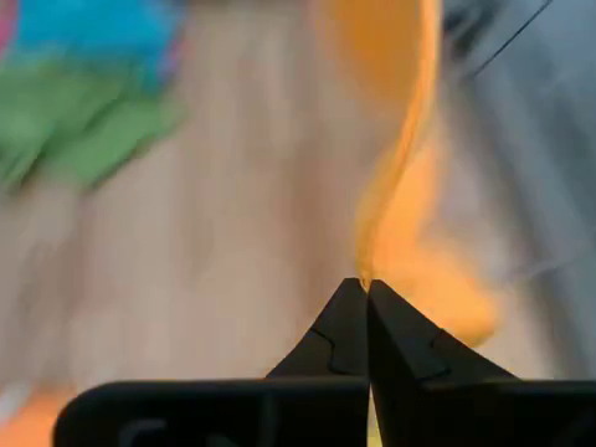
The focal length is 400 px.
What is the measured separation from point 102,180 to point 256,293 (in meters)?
0.225

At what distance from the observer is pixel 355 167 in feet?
1.724

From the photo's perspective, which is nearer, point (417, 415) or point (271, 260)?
point (417, 415)

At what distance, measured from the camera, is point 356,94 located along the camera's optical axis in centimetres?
57.5

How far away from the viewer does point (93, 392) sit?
3.7 centimetres

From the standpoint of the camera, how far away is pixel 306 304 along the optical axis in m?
0.446

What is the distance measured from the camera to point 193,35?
0.591 meters

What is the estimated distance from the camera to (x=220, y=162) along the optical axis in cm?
51.1

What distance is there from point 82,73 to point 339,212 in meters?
0.342

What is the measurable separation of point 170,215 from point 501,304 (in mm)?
405

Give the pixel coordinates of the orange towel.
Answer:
[391, 163]

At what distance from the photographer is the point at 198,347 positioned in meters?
0.421

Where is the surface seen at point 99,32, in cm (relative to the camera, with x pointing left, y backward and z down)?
(24.5, -52.3, -23.8)

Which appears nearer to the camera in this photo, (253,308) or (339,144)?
(253,308)

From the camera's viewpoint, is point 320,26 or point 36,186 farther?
point 320,26

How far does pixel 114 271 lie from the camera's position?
1.465ft

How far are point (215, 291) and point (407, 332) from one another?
1.285ft

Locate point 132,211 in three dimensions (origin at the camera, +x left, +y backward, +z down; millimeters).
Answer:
(187, -476, -13)
